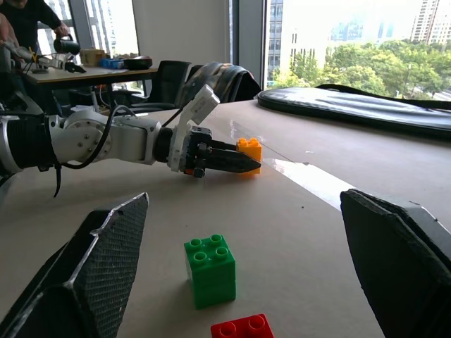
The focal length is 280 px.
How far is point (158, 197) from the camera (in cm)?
34.1
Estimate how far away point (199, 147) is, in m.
0.349
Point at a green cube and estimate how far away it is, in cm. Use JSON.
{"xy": [210, 269], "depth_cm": 18.9}
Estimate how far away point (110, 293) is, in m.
0.069
